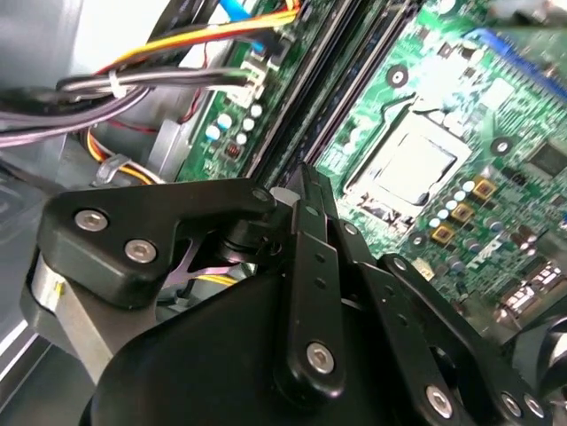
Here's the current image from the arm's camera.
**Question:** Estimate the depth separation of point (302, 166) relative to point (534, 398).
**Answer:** Roughly 7.9 cm.

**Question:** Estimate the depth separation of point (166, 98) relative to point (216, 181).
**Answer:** Roughly 10.4 cm.

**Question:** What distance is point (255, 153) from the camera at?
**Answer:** The depth is 19.2 cm.

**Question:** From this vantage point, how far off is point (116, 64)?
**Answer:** The camera is 13.7 cm from point (116, 64).

